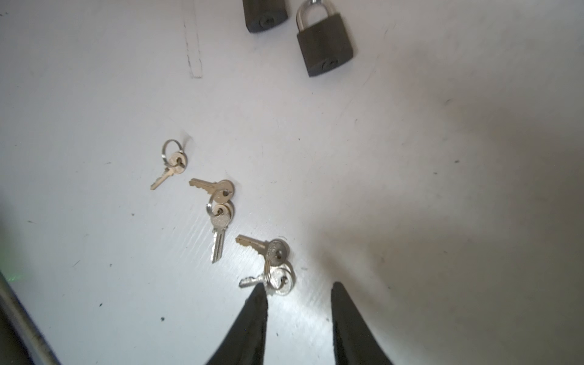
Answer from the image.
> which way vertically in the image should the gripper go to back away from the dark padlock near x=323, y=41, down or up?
Down.
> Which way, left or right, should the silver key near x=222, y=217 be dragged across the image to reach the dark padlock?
Right.
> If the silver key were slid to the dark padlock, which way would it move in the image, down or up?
Up.
